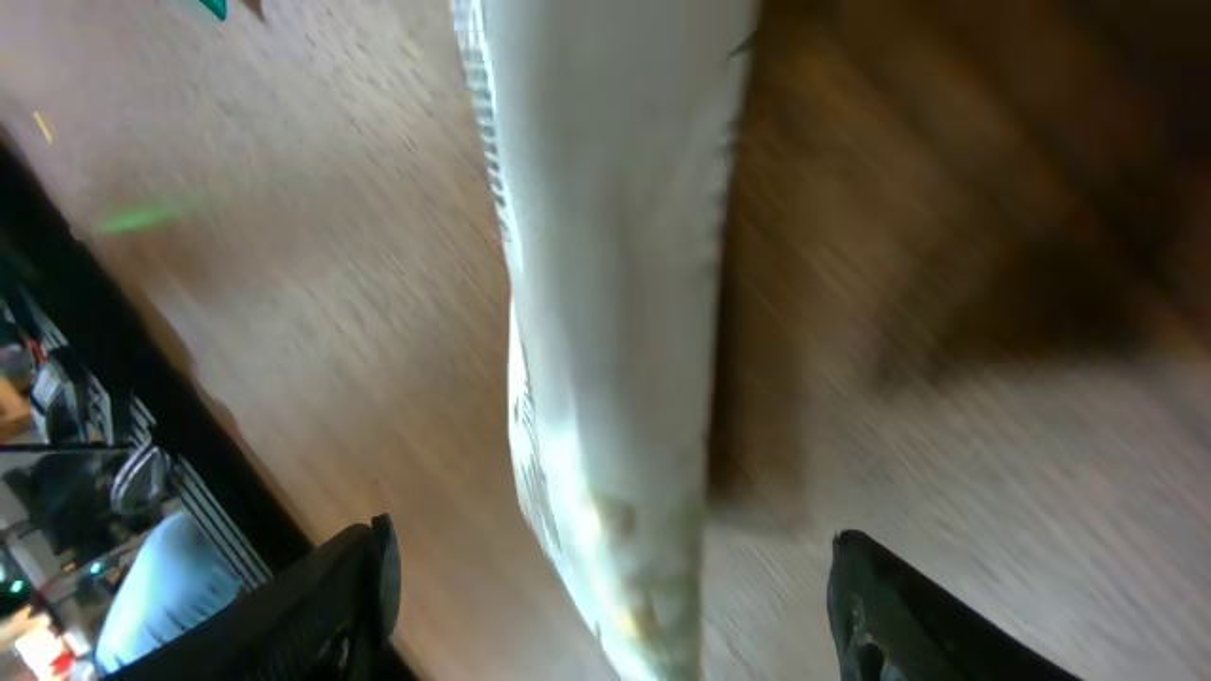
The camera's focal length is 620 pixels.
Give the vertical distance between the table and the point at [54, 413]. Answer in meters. about 0.045 m
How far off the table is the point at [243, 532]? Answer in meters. about 0.017 m
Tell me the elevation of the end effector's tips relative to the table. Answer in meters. about 0.048 m
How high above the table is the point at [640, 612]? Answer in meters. about 0.023 m
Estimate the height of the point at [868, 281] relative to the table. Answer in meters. about 0.000 m
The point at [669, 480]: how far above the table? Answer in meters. about 0.016 m
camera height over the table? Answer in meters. about 0.104 m
